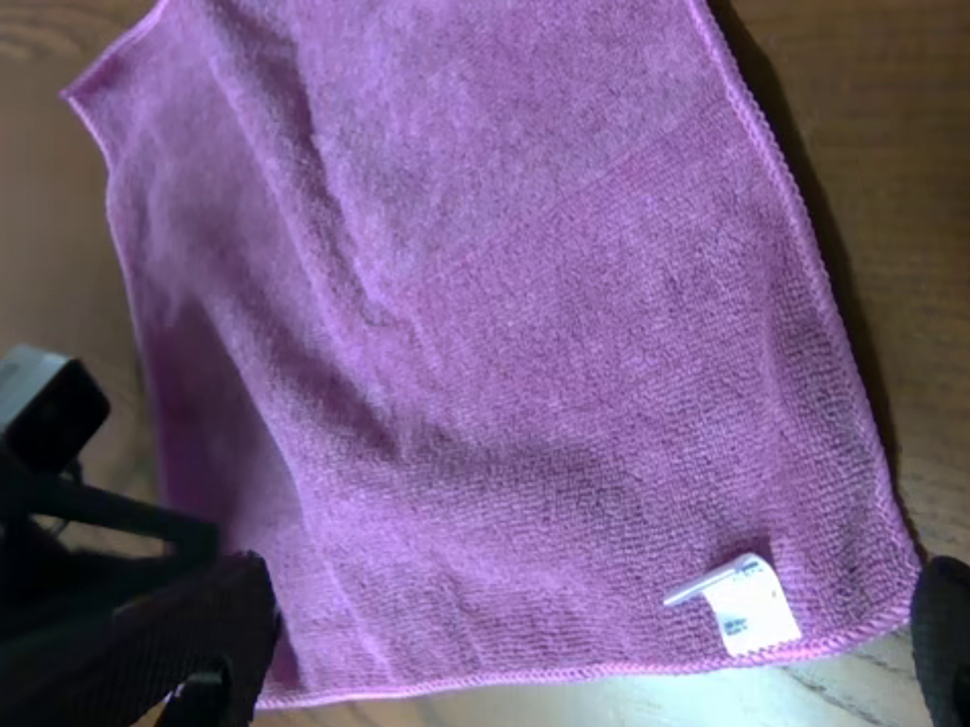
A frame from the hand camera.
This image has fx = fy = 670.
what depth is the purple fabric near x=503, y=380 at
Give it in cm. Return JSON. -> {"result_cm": 20.4}
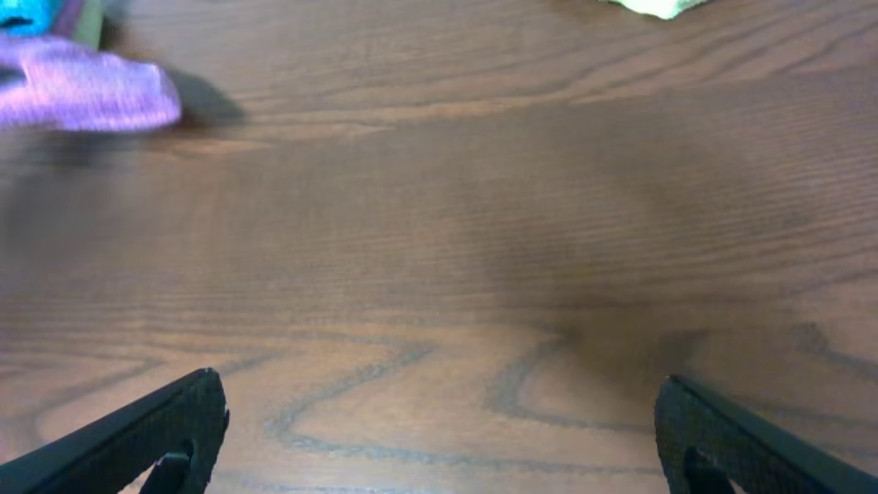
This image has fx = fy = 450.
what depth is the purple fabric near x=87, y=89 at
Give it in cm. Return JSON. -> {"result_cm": 33.4}
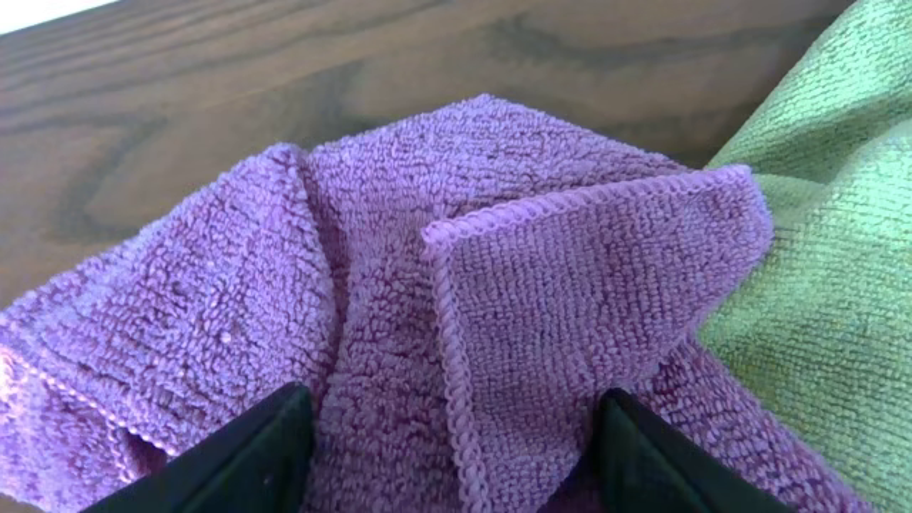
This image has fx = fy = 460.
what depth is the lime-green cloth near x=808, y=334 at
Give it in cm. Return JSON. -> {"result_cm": 9.3}
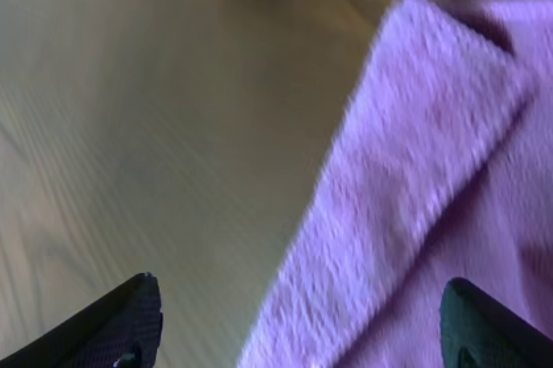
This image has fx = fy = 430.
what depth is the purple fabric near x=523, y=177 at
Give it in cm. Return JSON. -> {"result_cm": 10.9}
